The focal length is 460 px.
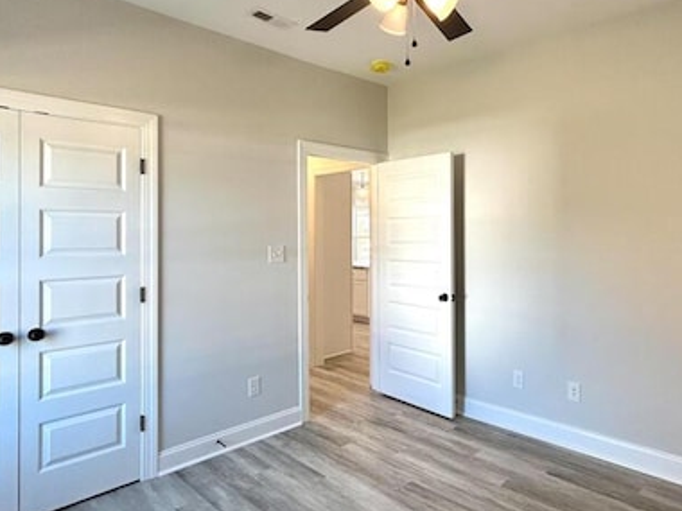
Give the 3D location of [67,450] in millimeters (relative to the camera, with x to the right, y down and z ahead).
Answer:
(-1456, 1044, 2692)

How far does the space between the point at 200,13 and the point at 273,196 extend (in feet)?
4.16

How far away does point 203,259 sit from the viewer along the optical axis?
10.3 feet

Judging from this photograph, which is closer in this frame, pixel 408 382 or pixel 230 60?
pixel 230 60

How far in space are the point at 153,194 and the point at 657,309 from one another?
10.3 ft

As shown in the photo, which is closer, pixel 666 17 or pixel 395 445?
pixel 666 17

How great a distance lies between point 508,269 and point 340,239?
2.54 m

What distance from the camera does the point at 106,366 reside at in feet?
9.16

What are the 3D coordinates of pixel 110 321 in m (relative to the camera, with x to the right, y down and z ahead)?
(-1.30, 0.37, 2.79)

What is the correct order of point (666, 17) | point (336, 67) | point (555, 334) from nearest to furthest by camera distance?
point (666, 17) < point (555, 334) < point (336, 67)

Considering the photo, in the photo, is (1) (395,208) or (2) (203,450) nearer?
(2) (203,450)

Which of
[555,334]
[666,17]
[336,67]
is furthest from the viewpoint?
[336,67]

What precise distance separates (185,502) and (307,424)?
1.13 m

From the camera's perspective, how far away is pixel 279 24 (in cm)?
294

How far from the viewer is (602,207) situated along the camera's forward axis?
2814mm

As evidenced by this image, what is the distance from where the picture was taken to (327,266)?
536cm

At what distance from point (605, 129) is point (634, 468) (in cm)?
214

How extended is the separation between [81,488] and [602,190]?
3.55 metres

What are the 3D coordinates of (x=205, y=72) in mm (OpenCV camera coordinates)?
(-882, -1228, 3074)

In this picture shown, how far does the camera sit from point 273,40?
3194 millimetres

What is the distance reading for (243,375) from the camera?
132 inches

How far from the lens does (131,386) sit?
9.46ft

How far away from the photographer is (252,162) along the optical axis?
3.32 metres
